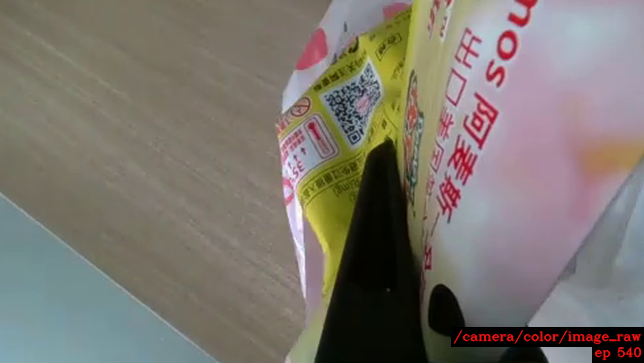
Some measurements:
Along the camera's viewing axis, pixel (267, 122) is 12.7 inches out.
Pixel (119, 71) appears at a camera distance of 14.3 inches.
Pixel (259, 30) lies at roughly 13.1 inches from the camera.
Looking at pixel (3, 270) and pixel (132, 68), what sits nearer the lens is pixel (132, 68).
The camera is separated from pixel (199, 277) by 12.7 inches.
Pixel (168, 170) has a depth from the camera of 13.4 inches.
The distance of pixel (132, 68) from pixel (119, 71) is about 0.5 inches.
